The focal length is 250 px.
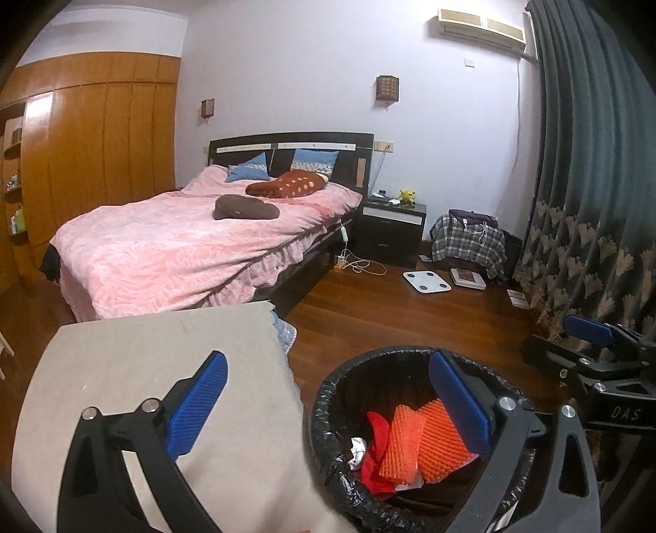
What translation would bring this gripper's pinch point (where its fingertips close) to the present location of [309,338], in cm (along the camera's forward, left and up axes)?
(101.8, 8.3, -24.0)

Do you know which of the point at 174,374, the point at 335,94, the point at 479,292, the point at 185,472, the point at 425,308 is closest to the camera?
the point at 185,472

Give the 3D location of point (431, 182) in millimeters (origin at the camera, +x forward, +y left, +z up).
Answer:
(1849, -860, 804)

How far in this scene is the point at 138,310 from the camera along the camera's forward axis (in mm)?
513

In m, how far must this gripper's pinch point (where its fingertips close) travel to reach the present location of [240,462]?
0.227

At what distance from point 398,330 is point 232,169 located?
6.675 feet

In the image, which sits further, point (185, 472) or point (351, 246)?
point (351, 246)

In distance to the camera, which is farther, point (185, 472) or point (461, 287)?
point (461, 287)

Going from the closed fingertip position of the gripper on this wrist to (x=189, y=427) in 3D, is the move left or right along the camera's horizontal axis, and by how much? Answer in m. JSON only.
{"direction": "left", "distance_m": 0.051}

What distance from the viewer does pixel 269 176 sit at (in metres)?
2.129

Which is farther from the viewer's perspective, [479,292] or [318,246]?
[479,292]

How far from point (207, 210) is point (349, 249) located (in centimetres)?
111.9

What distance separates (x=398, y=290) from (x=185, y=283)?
4.166 ft

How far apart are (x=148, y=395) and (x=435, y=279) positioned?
178.0 cm

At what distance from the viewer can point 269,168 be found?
2214mm

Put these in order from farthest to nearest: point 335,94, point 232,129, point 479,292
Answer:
1. point 232,129
2. point 335,94
3. point 479,292

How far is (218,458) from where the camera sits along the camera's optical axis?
0.224 metres

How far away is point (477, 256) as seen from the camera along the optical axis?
1716 millimetres

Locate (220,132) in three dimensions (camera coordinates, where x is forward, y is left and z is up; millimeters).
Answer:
(2352, 1240, 1705)

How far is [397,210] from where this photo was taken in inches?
67.69

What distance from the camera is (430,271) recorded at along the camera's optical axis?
184.9cm

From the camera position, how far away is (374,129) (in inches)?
72.50

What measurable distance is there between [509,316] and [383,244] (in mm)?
1070

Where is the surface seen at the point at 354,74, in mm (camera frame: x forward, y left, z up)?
(1661, -240, 1811)

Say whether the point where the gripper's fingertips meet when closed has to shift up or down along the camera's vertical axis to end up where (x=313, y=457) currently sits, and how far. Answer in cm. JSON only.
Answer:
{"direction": "down", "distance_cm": 17.5}

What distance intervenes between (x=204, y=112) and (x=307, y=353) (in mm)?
2899

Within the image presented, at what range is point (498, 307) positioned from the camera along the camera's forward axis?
1.430 m
